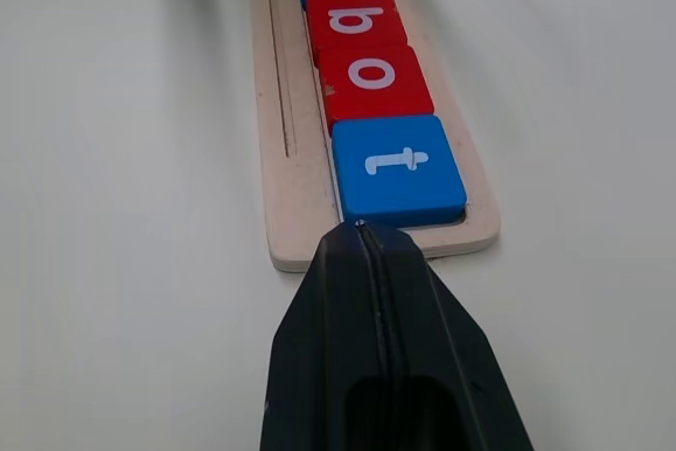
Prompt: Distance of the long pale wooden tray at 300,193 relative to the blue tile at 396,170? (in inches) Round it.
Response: 1 inch

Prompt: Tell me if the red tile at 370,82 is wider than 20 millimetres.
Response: Yes

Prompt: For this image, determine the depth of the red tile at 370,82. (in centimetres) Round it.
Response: 14 centimetres

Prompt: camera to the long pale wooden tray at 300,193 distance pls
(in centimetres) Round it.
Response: 13 centimetres

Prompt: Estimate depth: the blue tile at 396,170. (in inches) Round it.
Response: 5 inches

